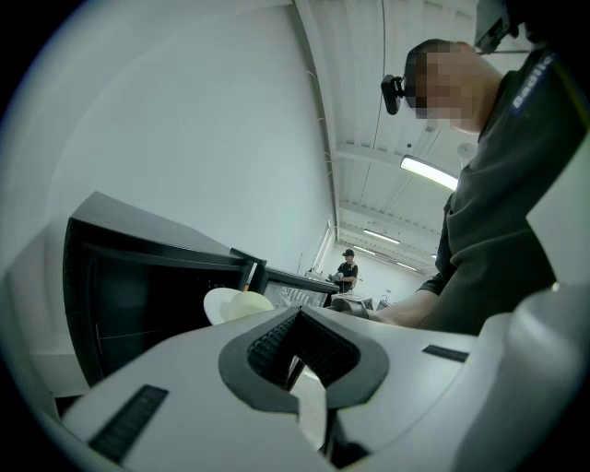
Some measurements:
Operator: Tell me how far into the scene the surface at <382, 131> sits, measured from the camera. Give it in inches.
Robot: The camera is 54.5 inches from the surface at <382, 131>.
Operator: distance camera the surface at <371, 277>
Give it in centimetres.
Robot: It's roughly 442.6 centimetres from the lens.
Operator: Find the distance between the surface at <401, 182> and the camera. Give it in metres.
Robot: It's roughly 2.027 metres from the lens.
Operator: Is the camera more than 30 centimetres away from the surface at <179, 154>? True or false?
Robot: True.
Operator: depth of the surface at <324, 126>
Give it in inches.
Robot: The depth is 64.9 inches.
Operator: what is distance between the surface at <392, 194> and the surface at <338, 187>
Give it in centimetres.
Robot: Estimated: 113.0 centimetres.
